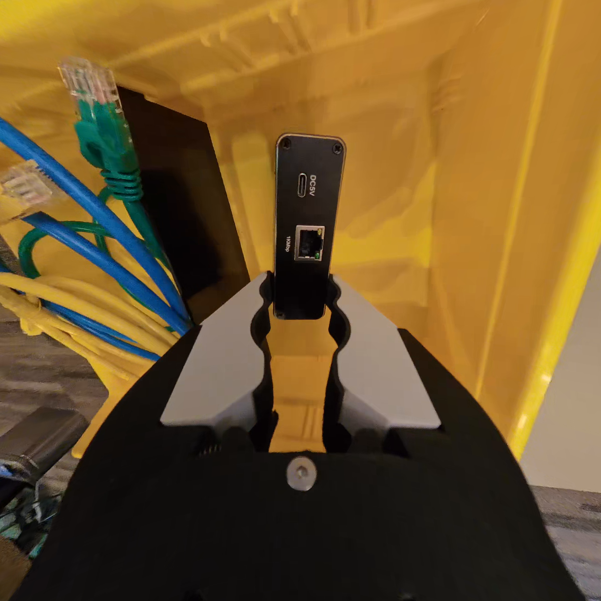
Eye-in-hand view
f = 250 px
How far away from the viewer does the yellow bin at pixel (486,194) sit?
about 10.3 centimeters
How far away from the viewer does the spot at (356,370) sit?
about 7.7 centimeters
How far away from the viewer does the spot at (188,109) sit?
about 13.1 centimeters
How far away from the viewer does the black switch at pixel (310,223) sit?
about 11.7 centimeters
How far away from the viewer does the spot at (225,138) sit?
about 16.0 centimeters
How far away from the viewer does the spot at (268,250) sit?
about 19.1 centimeters
